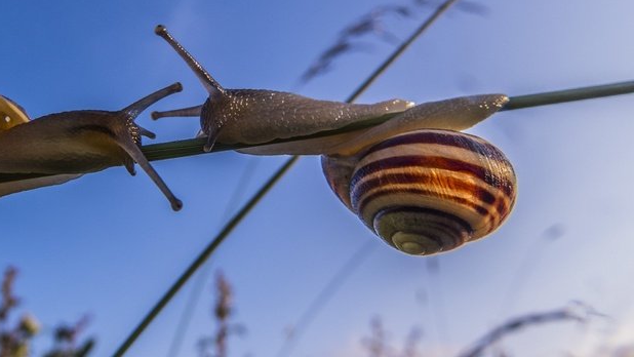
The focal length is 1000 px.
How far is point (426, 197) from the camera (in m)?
0.107
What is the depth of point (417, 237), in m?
0.109
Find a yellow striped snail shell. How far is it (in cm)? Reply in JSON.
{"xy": [433, 189], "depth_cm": 10.6}
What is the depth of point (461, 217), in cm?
10.8
